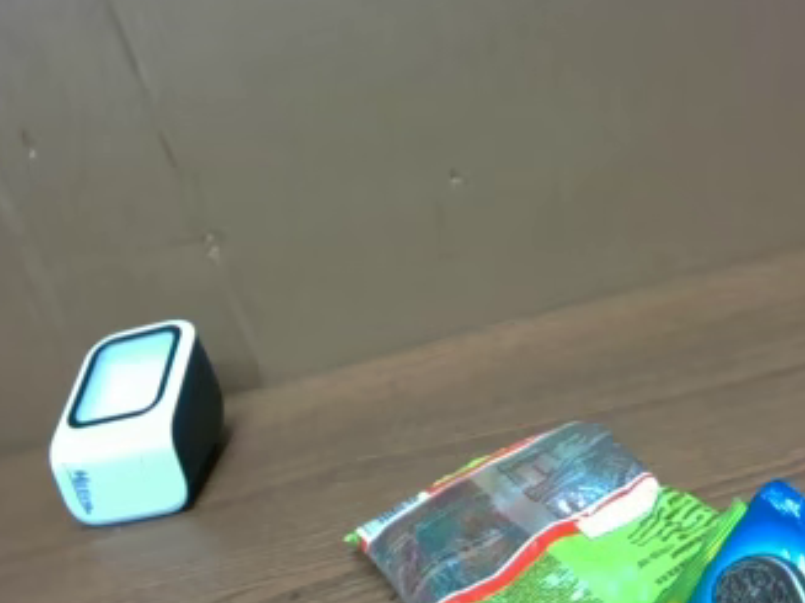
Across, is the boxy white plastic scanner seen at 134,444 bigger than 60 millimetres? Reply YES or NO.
YES
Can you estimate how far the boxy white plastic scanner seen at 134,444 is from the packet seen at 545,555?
around 279 millimetres
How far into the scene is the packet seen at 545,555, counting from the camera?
around 338 millimetres
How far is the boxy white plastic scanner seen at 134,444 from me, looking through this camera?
around 495 millimetres
